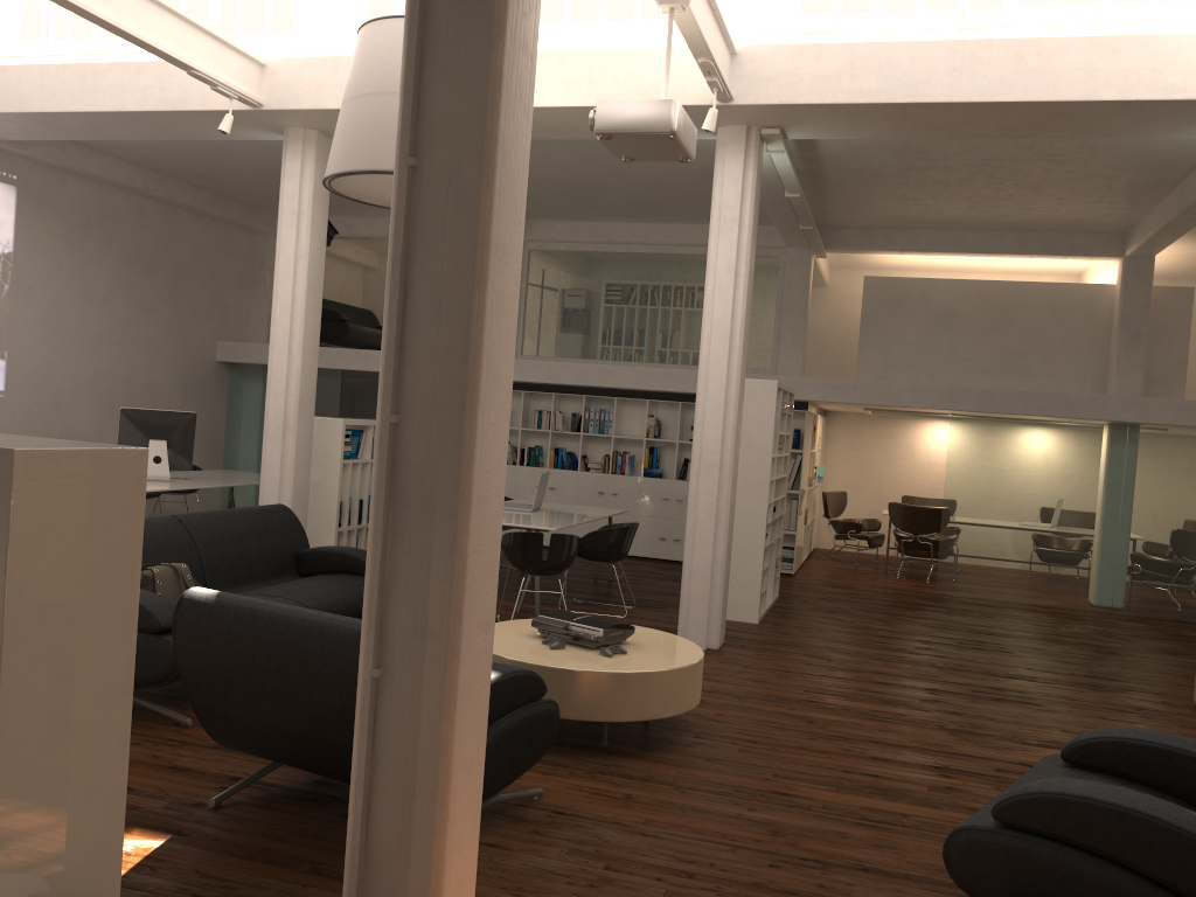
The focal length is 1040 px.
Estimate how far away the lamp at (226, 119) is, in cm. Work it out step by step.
Opposite edges: (233, 99), (218, 131)
Actual span ≈ 34.3 cm
Apparent span = √((233 - 218)² + (131 - 99)²) = 35 px
Distance from the camera = focal length · actual span / apparent span = 1040 · 34.3 / 35 = 1019.2 cm
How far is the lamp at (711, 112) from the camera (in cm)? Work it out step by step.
Opposite edges: (717, 90), (704, 130)
Actual span ≈ 36.0 cm
Apparent span = √((717 - 704)² + (130 - 90)²) = 42 px
Distance from the camera = focal length · actual span / apparent span = 1040 · 36.0 / 42 = 891.4 cm
